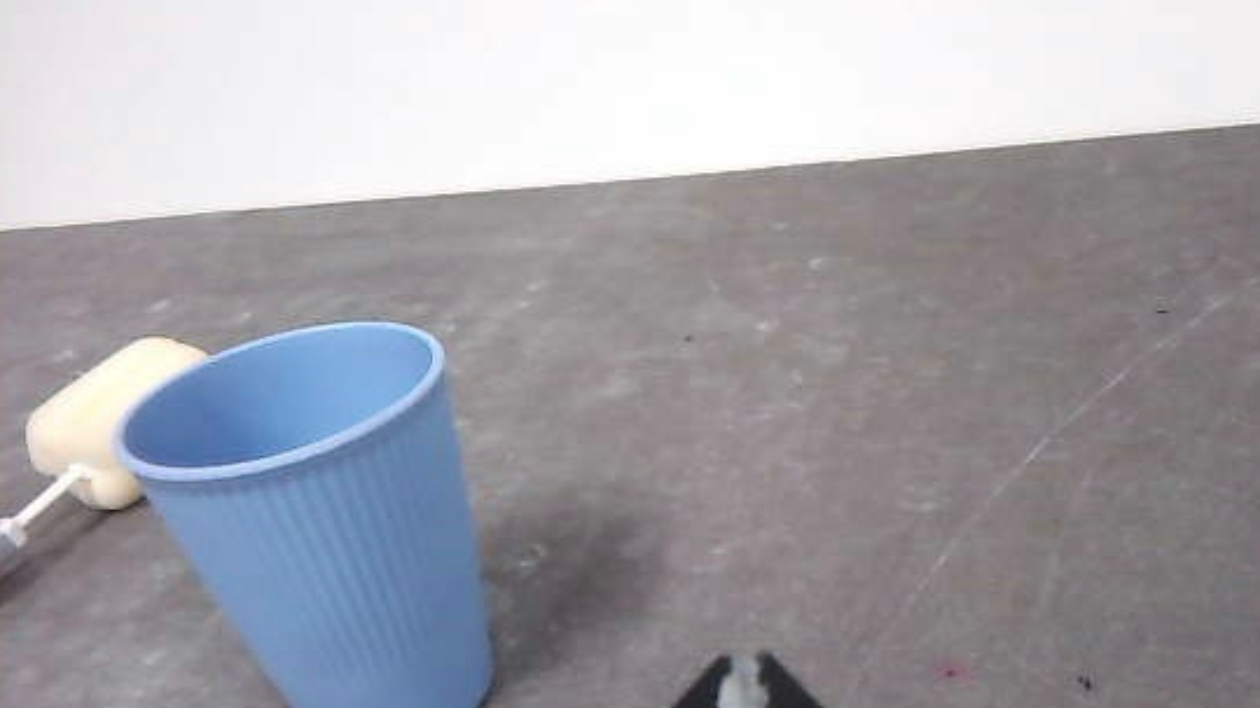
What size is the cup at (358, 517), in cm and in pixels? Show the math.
Real size: about 12.2 cm
Edge pixels: (243, 347), (480, 697)
Size in pixels = sqrt((480 - 243)^2 + (697 - 347)^2) = 423 px
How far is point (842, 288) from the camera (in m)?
0.549
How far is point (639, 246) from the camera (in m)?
0.648
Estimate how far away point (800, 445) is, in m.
0.422
